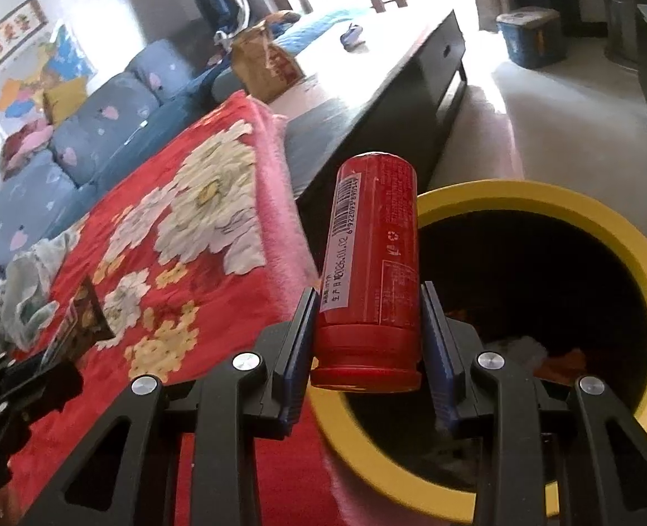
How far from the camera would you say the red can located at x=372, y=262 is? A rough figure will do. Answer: Around 0.11m
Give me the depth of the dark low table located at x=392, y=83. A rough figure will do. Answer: Around 0.75m
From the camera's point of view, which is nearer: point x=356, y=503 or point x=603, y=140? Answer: Point x=356, y=503
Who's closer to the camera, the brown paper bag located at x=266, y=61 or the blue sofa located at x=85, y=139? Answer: The brown paper bag
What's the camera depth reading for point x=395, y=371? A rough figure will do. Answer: Around 0.09m
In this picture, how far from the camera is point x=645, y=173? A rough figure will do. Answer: Around 0.64m
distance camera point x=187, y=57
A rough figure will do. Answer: Around 2.45m
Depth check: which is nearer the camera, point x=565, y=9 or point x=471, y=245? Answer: Point x=471, y=245
